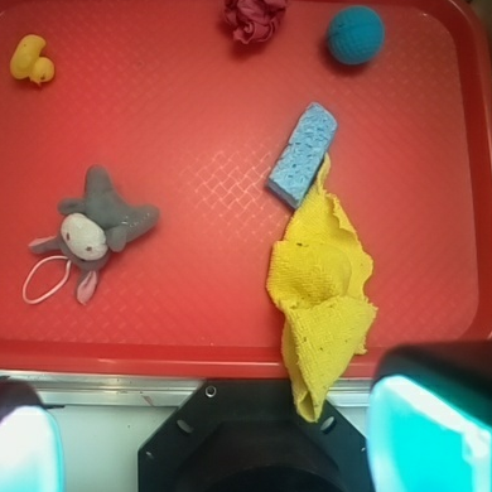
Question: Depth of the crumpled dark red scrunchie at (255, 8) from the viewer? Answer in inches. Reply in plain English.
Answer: The crumpled dark red scrunchie at (255, 8) appears at a camera distance of 11.3 inches.

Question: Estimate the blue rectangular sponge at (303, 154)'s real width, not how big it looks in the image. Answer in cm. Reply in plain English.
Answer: Edge to edge, the blue rectangular sponge at (303, 154) spans 2.7 centimetres.

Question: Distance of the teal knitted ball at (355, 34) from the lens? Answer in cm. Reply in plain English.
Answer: In camera coordinates, the teal knitted ball at (355, 34) has a depth of 29.0 centimetres.

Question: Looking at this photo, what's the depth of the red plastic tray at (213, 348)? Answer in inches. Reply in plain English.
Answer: In camera coordinates, the red plastic tray at (213, 348) has a depth of 11.5 inches.

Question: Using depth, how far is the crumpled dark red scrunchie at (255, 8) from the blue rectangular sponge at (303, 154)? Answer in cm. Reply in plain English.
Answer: Measured in 3D, the distance from the crumpled dark red scrunchie at (255, 8) to the blue rectangular sponge at (303, 154) is 10.9 centimetres.

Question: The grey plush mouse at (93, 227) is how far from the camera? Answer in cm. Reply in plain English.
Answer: The distance between the lens and the grey plush mouse at (93, 227) is 27.7 centimetres.

